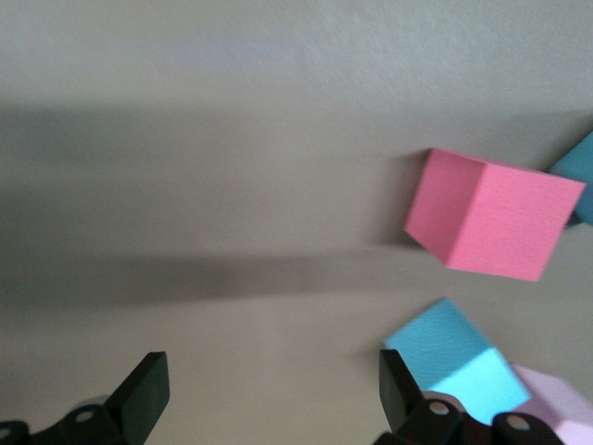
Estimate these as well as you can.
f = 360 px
- Checking: how far is the spot at column 98, row 394 from my camera right now? I need it in centimetres. Digits only.
= 26.8
- Can you measure the spot at column 163, row 427 to the spot at column 154, row 422? I need it in centimetres. Digits only.
= 18.7
- closest to cam between the spot at column 82, row 327 and the spot at column 163, row 427?
= spot at column 82, row 327
- Give an estimate of the distance between the spot at column 436, row 195 and the spot at column 98, row 394. I need it in centimetres. Digits only.
= 28.2
- Next: depth of the spot at column 436, row 195 minus depth of the spot at column 154, row 422. I need it in centimetres. Digits only.
= 8.7
- depth from camera for the spot at column 73, row 173
I need it in centimetres. Digits only.
= 21.0
- How far from the camera would you say the spot at column 198, row 25 is? I need it in centimetres. Digits only.
= 19.1
